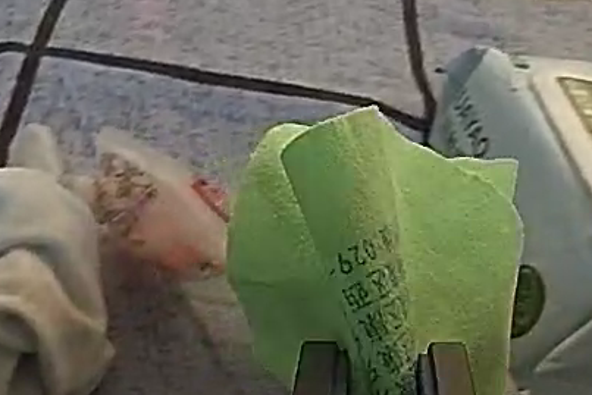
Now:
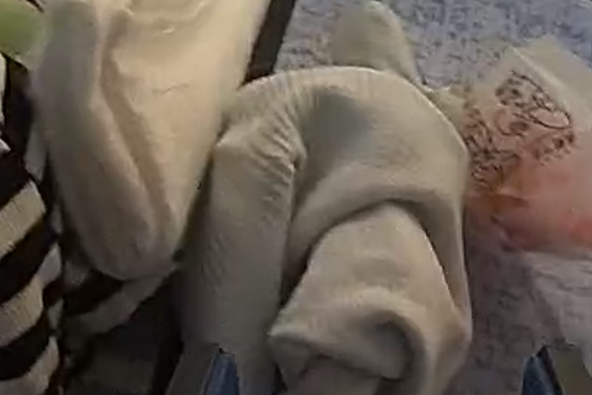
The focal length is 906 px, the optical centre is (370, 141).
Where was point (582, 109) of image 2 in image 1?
[162, 171]
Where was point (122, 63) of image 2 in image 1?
out of view
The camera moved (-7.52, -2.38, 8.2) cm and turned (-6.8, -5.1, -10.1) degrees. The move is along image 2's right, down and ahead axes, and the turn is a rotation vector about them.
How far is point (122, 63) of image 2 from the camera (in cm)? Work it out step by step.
Same point in image 1: out of view, so can't triangulate
Depth ~ 12.5 cm
